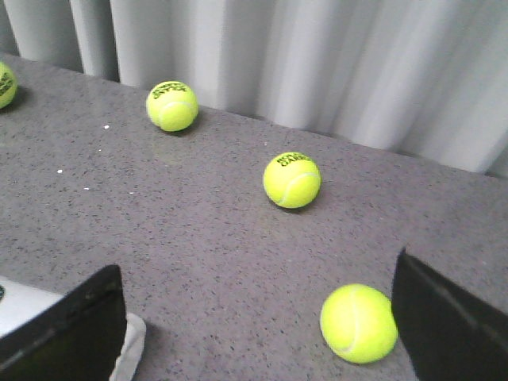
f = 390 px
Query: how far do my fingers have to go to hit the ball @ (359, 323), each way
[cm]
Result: 8.5 cm to the right / 15.5 cm down / 16.8 cm forward
